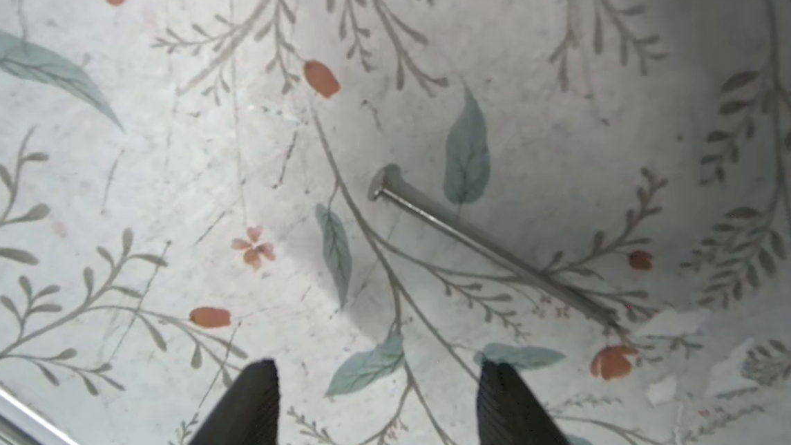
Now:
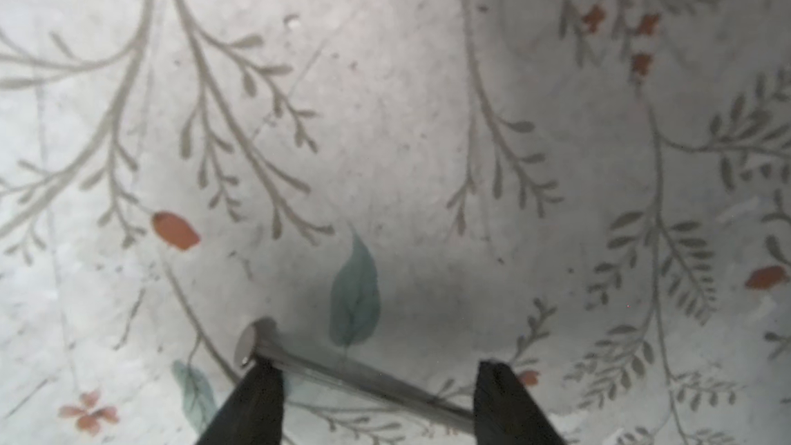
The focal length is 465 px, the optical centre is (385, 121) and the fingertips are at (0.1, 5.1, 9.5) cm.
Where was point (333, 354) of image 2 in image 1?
[448, 210]
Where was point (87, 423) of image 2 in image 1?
[251, 258]
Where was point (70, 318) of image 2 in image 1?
[243, 155]
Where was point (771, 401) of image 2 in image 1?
out of view
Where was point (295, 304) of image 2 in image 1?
[415, 156]
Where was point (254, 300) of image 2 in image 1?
[381, 150]
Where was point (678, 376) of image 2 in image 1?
out of view
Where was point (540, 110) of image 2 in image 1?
out of view
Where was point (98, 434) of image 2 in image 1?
[259, 270]
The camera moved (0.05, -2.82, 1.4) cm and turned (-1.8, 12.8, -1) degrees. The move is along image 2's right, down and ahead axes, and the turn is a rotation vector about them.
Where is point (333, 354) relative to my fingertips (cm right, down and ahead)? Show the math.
Same point in image 1: (448, 210)
Lens distortion: small
Corrected for the turn = (448, 210) rotated by (1.8, -12.8, 1) degrees = (342, 195)
Disparity in y = 195 - 354 = -159 px
Pixels from centre = 195 - 121 = 74 px
Depth = (focal length · move down - pixels from centre · move ahead) / disparity = (465 · (-2.82) - 74 · 1.4) / (-159) = (-1311.3 - 103.6) / (-159) = -1414.9 / (-159) = 8.9 cm
Right of the camera ≈ -1.0 cm
Down from the camera ≈ 4.1 cm
From the fingertips = (right, down, depth) - fingertips = (-1.0, 4.1, 8.9) - (0.1, 5.1, 9.5) = (-1.1, -1.0, -0.6) cm
If I closed now, would that point be between the fingertips? maybe
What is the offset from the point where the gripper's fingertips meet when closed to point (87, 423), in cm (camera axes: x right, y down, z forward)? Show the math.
Same point in image 1: (251, 258)
Lens distortion: small
Corrected for the turn = (251, 258) rotated by (1.8, -12.8, 1) degrees = (128, 251)
Disparity in y = 251 - 423 = -172 px
Pixels from centre = 251 - 121 = 130 px
Depth = (focal length · move down - pixels from centre · move ahead) / disparity = (465 · (-2.82) - 130 · 1.4) / (-172) = (-1311.3 - 182) / (-172) = -1493.3 / (-172) = 8.7 cm
Right of the camera ≈ -5.6 cm
Down from the camera ≈ 5.3 cm
From the fingertips = (right, down, depth) - fingertips = (-5.6, 5.3, 8.7) - (0.1, 5.1, 9.5) = (-5.7, 0.2, -0.8) cm
If I closed now, would that point be between the fingertips? no
